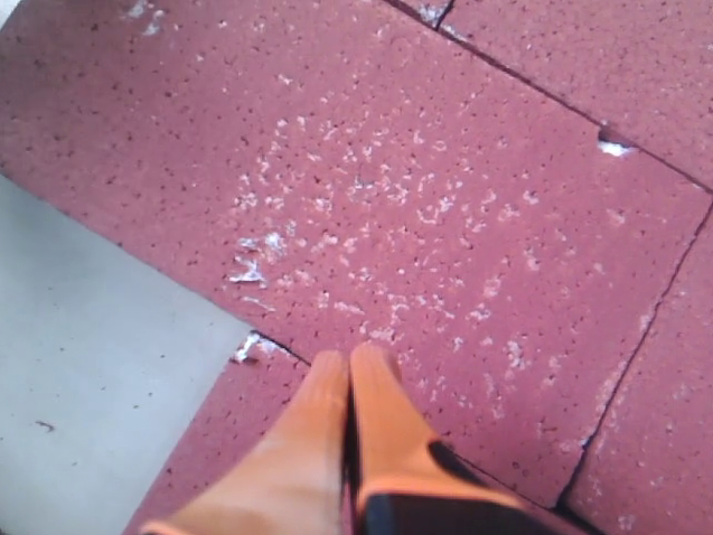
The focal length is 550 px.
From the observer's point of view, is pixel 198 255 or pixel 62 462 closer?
pixel 198 255

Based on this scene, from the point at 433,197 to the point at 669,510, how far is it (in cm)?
12.4

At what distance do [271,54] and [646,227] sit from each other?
14.0 cm

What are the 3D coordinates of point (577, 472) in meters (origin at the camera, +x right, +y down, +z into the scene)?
(0.070, 0.065, 0.180)

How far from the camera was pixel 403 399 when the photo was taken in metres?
0.094

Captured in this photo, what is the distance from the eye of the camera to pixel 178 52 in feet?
0.609

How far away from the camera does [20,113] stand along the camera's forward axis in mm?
182

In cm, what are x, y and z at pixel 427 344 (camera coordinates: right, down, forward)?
(2.3, 2.5, 18.1)

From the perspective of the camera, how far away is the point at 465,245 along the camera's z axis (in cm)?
18.4

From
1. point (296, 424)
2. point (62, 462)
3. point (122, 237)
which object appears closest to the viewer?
point (296, 424)

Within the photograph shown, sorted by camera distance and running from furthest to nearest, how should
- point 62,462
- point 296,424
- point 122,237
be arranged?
point 62,462
point 122,237
point 296,424

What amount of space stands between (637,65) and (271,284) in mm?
147

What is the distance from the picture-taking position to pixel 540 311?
0.183m

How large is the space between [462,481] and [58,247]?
20.9 centimetres

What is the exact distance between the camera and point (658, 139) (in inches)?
7.45

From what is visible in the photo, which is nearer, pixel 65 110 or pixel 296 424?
pixel 296 424

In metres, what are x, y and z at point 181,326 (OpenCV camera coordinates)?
(-0.071, 0.024, 0.227)

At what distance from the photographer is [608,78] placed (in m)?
0.190

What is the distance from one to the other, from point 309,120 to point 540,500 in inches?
5.66

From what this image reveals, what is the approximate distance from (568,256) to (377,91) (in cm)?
8.5

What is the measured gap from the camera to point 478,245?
0.605ft

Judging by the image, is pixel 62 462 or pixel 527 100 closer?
pixel 527 100

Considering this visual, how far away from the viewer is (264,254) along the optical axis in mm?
182
